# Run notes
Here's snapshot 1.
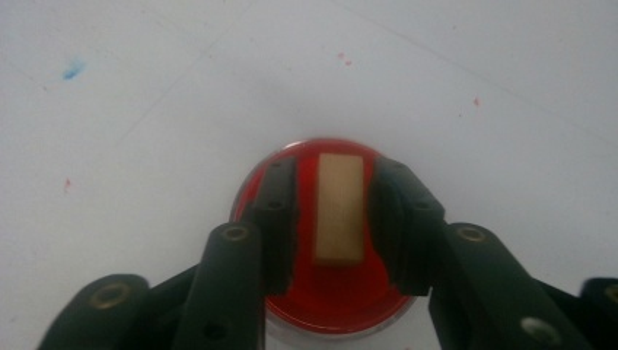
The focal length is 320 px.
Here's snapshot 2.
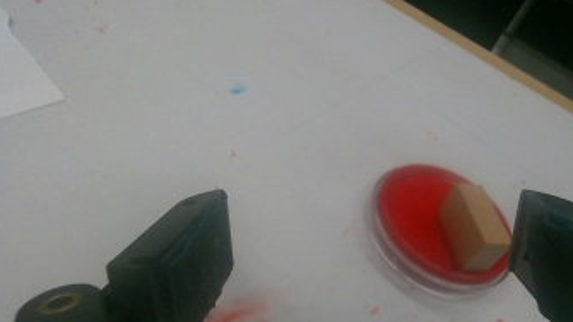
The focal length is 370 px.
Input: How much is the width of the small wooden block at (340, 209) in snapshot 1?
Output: approx. 1.4 centimetres
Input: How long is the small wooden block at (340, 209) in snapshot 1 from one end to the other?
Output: approx. 3.2 centimetres
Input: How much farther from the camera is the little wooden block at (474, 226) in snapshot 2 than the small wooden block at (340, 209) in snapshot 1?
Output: 6.7 centimetres
